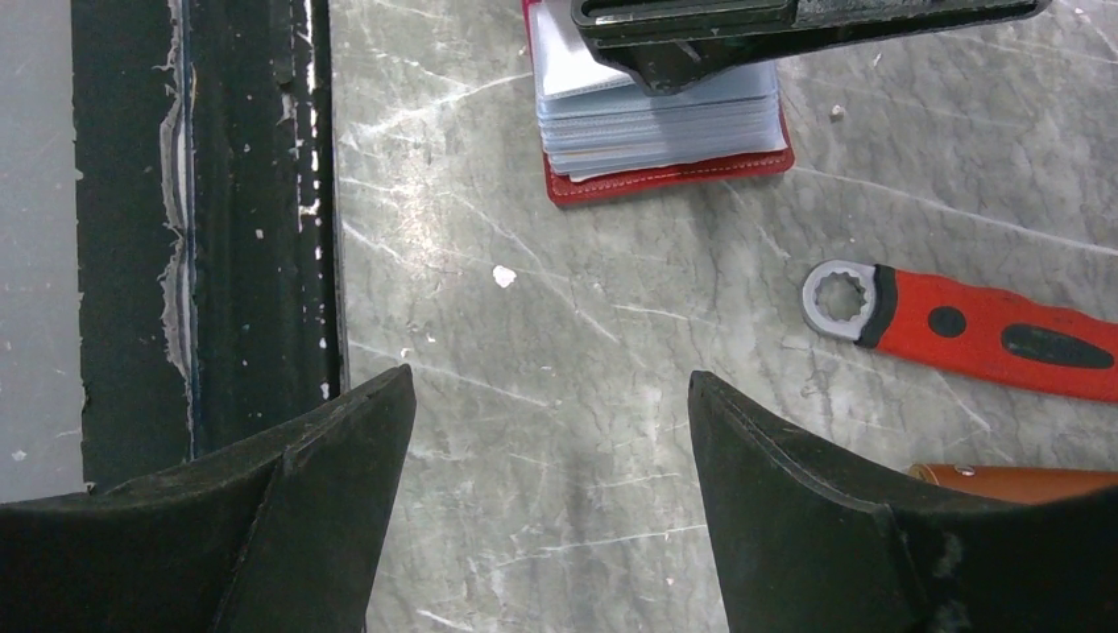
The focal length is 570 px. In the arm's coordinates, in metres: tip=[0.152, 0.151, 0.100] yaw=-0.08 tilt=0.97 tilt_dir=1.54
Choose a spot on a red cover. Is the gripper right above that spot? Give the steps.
Red cover: pixel (766, 164)
Spot straight below the gripper: (574, 380)
Gap right in the picture: about 0.081 m
Gap up in the picture: about 0.090 m
Picture right, in the arm's axes = (cos(yaw), sin(yaw)) = (cos(-0.08), sin(-0.08)) = (0.997, -0.080)
Picture up, in the arm's axes = (-sin(yaw), cos(yaw)) = (0.080, 0.997)
Move = gap right * picture right + gap up * picture up = 0.081 * (0.997, -0.080) + 0.090 * (0.080, 0.997) = (0.088, 0.083) m
Goal = tip + move = (0.152, 0.151) + (0.088, 0.083) = (0.240, 0.234) m
Length of the move = sqrt(0.088^2 + 0.083^2) = 0.121 m
Lined up (within 0.02 m)? 0.121 >= 0.02, so no
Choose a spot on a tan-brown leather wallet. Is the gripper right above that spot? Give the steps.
Tan-brown leather wallet: pixel (1014, 484)
Spot straight below the gripper: (574, 380)
Gap right in the picture: about 0.167 m
Gap up in the picture: about -0.040 m
Picture right, in the arm's axes = (cos(yaw), sin(yaw)) = (cos(-0.08), sin(-0.08)) = (0.997, -0.080)
Picture up, in the arm's axes = (-sin(yaw), cos(yaw)) = (0.080, 0.997)
Move = gap right * picture right + gap up * picture up = 0.167 * (0.997, -0.080) + (-0.040) * (0.080, 0.997) = (0.163, -0.053) m
Goal = tip + move = (0.152, 0.151) + (0.163, -0.053) = (0.315, 0.098) m
Length of the move = sqrt(0.163^2 + (-0.053)^2) = 0.171 m
Lined up (within 0.02 m)? 0.171 >= 0.02, so no
